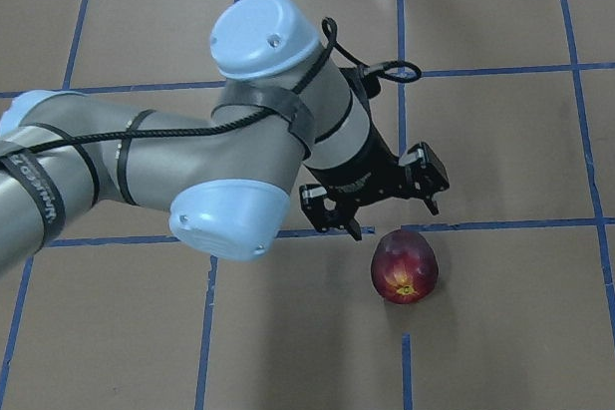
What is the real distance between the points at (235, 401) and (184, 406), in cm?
6.0
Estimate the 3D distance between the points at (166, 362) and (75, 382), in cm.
11.1
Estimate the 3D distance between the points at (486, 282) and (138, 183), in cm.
46.8
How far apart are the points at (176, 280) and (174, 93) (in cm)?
29.0
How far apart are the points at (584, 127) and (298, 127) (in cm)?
53.7
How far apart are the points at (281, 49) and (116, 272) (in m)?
0.494
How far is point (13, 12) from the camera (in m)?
1.077
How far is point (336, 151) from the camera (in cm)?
60.4
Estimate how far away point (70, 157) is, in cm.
47.2
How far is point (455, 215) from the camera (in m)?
0.889
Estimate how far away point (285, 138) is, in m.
0.507
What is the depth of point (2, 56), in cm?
104.1
